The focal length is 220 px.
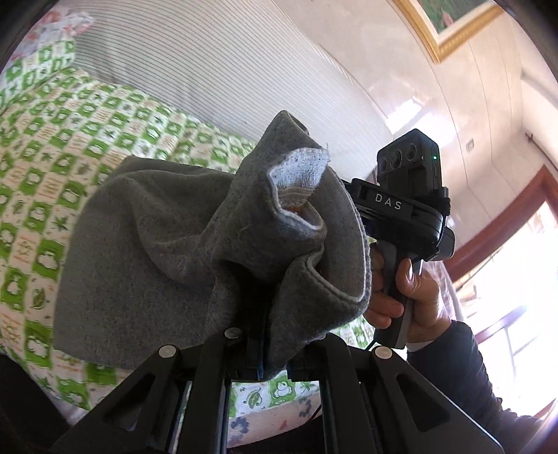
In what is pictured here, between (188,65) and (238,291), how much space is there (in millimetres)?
559

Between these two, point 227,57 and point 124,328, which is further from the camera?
point 227,57

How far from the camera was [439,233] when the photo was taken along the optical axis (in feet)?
0.43

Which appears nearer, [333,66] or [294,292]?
[294,292]

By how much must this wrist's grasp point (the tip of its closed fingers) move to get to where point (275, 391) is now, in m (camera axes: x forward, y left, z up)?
(0.070, 0.000, -0.144)

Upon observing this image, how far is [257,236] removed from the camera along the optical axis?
79 millimetres

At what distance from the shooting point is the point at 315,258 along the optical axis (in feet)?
0.25

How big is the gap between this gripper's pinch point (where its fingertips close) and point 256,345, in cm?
5.4

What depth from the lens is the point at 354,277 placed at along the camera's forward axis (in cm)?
7.0

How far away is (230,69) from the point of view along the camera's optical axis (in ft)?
1.37

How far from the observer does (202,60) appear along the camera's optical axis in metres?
0.37

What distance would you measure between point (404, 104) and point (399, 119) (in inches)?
3.00

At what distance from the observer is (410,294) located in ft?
0.50

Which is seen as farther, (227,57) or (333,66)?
(333,66)

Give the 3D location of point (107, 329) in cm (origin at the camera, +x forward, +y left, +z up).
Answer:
(13.0, 14.5, -8.0)

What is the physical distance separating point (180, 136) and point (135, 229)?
0.940ft

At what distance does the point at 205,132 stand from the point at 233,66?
0.20 meters

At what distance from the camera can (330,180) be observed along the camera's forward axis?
8.9 centimetres

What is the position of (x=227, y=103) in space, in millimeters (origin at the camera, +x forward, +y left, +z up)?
(489, 130, 356)

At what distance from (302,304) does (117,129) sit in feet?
1.34

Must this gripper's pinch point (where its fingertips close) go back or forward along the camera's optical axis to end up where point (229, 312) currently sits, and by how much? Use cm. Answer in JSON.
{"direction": "back", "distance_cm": 3.1}

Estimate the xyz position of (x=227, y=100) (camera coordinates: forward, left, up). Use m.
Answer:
(0.483, 0.130, 0.360)

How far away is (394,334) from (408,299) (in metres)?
0.04

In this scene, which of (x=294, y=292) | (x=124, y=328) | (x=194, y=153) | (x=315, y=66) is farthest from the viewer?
(x=315, y=66)

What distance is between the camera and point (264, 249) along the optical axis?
83 mm

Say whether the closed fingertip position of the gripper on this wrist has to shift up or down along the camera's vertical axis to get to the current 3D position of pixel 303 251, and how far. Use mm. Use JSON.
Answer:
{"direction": "up", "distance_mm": 29}

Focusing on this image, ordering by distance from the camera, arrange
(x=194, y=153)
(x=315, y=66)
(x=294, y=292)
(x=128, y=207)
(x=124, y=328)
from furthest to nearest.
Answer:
1. (x=315, y=66)
2. (x=194, y=153)
3. (x=128, y=207)
4. (x=124, y=328)
5. (x=294, y=292)
